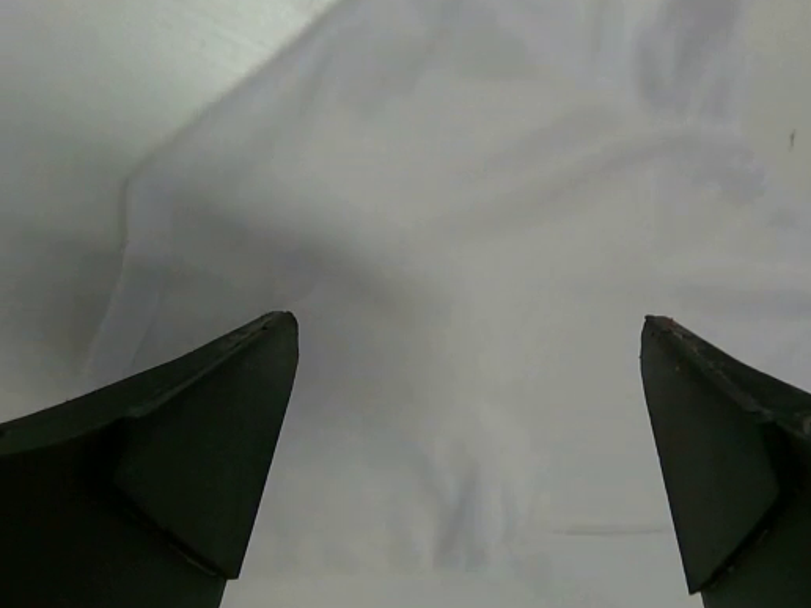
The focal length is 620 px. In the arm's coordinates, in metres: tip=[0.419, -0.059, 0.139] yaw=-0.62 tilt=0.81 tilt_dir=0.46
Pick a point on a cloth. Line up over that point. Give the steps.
Cloth: pixel (491, 165)
Where the gripper would land: (346, 247)
Offset right in the picture ≈ 0.066 m
Offset up in the picture ≈ 0.033 m
Picture right, in the arm's axes = (cos(yaw), sin(yaw)) = (cos(-0.62), sin(-0.62)) = (0.814, -0.581)
Picture up, in the arm's axes = (-sin(yaw), cos(yaw)) = (0.581, 0.814)
Move = offset right · picture right + offset up · picture up = 0.066 · (0.814, -0.581) + 0.033 · (0.581, 0.814) = (0.073, -0.011) m
Target = tip + move = (0.419, -0.059) + (0.073, -0.011) = (0.492, -0.070) m
Distance to move = √(0.073² + (-0.011)²) = 0.074 m
Lined up to begin with (within 0.02 m)? 0.074 ≥ 0.02, so no
